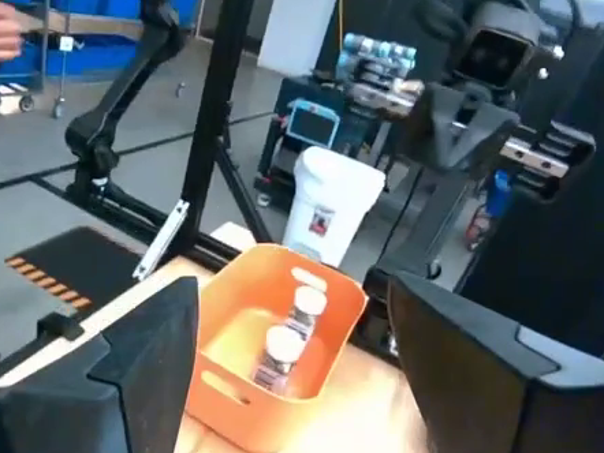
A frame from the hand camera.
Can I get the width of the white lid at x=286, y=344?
44 millimeters.
